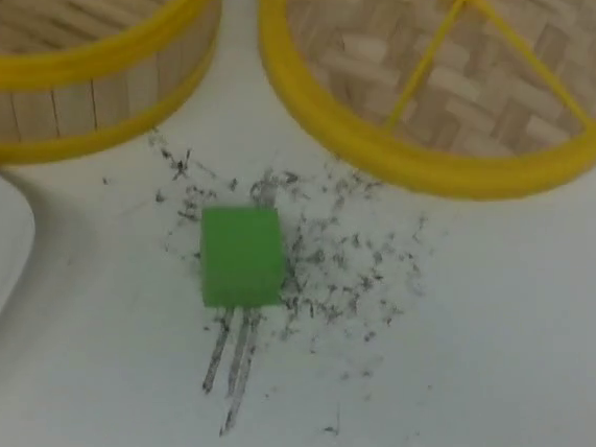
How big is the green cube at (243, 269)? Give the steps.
True size ≈ 4.5 cm
Opposite edges: (243, 207), (243, 306)
Apparent size = 306 − 207 = 99 px
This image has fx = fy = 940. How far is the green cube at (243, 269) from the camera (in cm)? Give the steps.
Depth = focal length × true size / apparent size = 940 × 4.5 / 99 = 42.7 cm
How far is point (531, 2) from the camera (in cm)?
52.8
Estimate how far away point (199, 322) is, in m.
0.44
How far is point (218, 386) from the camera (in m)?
0.42
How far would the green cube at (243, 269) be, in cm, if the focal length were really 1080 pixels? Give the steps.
Depth = focal length × true size / apparent size = 1080 × 4.5 / 99 = 49.1 cm
